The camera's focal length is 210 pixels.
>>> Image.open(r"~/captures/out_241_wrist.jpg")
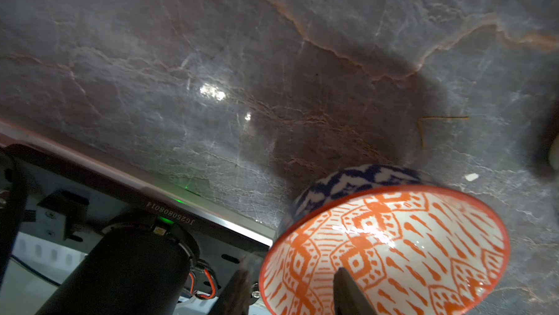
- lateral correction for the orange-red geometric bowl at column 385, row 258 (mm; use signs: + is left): -66
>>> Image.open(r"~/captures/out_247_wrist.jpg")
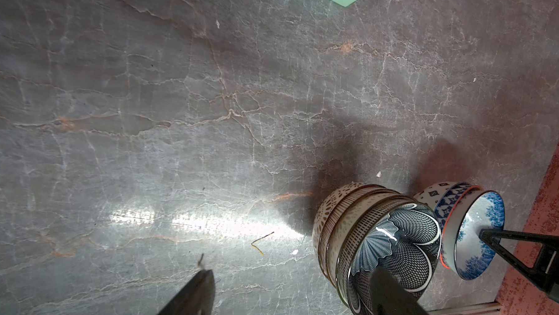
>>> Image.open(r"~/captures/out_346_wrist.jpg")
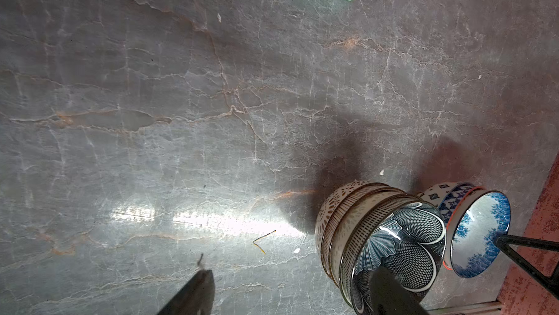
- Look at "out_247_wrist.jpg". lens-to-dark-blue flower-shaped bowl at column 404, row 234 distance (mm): 229
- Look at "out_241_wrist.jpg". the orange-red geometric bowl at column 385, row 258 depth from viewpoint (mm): 145
